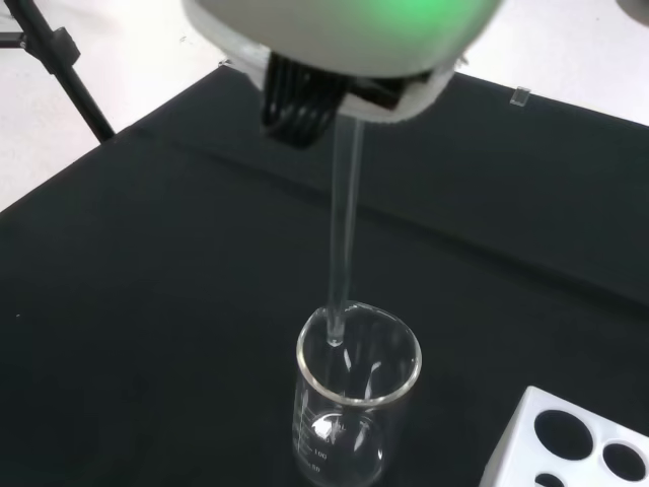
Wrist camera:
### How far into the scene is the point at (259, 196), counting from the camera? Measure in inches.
About 23.1 in.

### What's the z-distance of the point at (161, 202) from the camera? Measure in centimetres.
About 57.0 cm.

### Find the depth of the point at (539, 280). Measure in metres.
About 0.529 m.

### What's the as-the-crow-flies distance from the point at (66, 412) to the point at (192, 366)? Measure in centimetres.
About 8.3 cm.

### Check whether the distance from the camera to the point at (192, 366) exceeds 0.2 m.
Yes.

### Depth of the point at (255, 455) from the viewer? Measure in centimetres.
About 38.9 cm.

